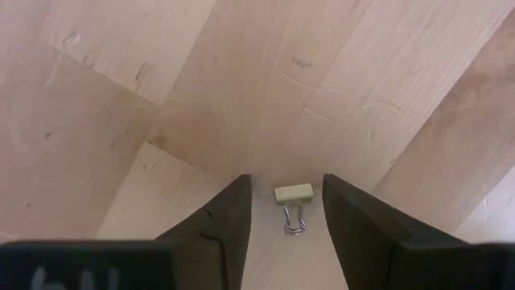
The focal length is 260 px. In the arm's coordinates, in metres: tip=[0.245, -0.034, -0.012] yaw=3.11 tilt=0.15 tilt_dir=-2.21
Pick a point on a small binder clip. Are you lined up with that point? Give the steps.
Small binder clip: pixel (294, 204)
Going straight down, the gripper lands at: (283, 190)
Offset right in the image ≈ 0.004 m
Offset up in the image ≈ -0.006 m
Image right, in the arm's axes = (cos(yaw), sin(yaw)) = (cos(3.11), sin(3.11)) = (-1.000, 0.032)
Image up, in the arm's axes = (-sin(yaw), cos(yaw)) = (-0.032, -1.000)
Move = offset right × image right + offset up × image up = 0.004 × (-1.000, 0.032) + (-0.006) × (-0.032, -1.000) = (-0.004, 0.006) m
Target = tip + move = (0.245, -0.034) + (-0.004, 0.006) = (0.241, -0.028) m
Length of the move = √((-0.004)² + 0.006²) = 0.007 m
Lined up (within 0.02 m)? 0.007 < 0.02, so yes
